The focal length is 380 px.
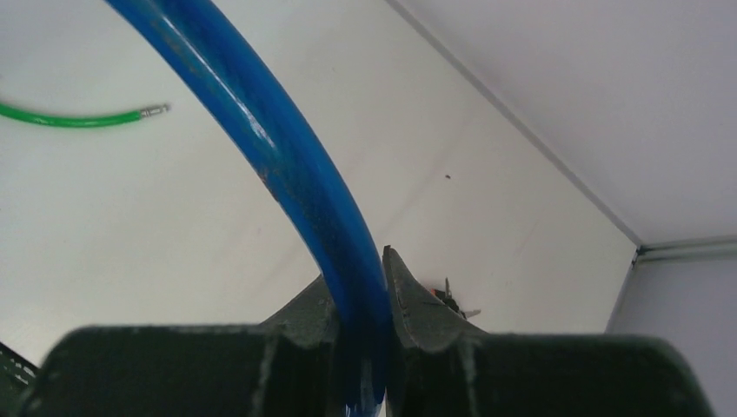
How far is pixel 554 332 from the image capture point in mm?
631

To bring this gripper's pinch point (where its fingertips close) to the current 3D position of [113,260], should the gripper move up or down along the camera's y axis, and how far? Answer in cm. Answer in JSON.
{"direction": "down", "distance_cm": 4.4}

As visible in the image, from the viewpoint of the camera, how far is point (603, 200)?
73.2cm

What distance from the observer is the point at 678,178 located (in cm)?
61.3

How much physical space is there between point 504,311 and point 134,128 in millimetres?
597

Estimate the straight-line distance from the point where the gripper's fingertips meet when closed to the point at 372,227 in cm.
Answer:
40.7

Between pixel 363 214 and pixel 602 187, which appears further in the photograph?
pixel 602 187

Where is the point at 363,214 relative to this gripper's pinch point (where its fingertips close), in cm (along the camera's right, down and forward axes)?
(-1.0, -0.9, 40.6)

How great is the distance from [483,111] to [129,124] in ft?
1.817

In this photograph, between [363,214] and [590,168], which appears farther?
[590,168]

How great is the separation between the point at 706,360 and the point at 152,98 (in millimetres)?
880

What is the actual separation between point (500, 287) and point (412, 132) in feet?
0.954

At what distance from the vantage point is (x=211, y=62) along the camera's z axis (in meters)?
0.068

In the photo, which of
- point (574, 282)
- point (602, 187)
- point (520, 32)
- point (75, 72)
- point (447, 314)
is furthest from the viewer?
point (602, 187)

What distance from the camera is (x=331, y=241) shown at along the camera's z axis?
0.268 ft

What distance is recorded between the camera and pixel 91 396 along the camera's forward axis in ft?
0.100

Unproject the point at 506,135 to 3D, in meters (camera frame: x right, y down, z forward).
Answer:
(0.246, -0.133, 0.683)

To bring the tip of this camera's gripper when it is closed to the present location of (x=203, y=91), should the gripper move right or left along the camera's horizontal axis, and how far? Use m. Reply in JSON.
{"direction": "left", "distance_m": 0.030}

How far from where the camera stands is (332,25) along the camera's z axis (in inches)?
23.78

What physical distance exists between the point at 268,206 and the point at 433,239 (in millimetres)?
254

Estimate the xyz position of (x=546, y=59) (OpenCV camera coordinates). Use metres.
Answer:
(0.278, -0.238, 0.592)

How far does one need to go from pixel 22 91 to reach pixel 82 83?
5.9 centimetres

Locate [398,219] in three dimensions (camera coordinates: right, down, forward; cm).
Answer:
(4.1, 1.6, 57.3)

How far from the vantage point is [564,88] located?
2.004 ft

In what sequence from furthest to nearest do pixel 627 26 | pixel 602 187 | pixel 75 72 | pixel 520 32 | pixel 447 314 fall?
pixel 602 187 > pixel 520 32 > pixel 627 26 > pixel 75 72 > pixel 447 314

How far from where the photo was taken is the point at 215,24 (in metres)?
0.069
